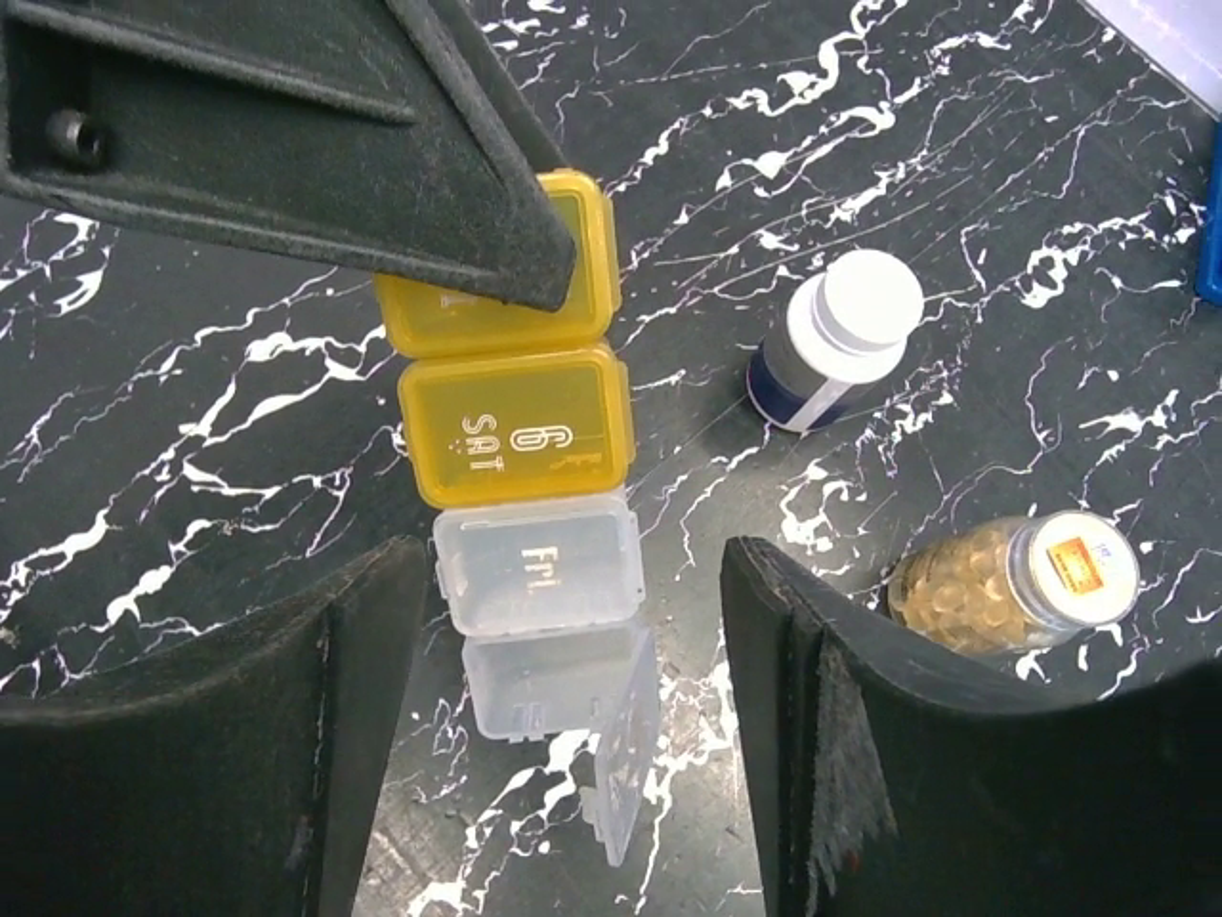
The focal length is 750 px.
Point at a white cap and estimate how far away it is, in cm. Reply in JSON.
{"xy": [1079, 562], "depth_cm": 24.9}
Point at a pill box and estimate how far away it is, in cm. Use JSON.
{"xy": [503, 428], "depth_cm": 13.8}
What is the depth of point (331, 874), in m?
0.098
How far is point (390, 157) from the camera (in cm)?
11.3
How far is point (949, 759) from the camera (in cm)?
5.6
